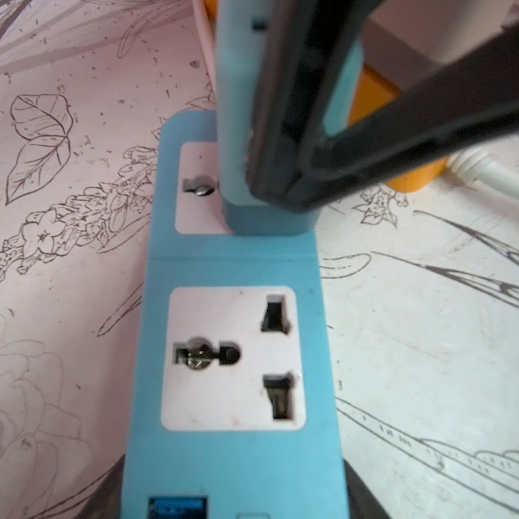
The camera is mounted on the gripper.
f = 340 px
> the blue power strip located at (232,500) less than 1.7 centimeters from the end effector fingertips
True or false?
false
